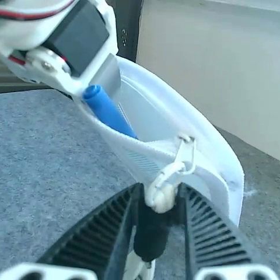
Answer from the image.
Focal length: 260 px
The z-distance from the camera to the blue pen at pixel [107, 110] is 14.7 centimeters.
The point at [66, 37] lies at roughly 12.3 centimeters from the camera.
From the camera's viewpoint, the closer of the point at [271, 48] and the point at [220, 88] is the point at [271, 48].
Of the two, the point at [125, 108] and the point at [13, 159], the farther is the point at [13, 159].
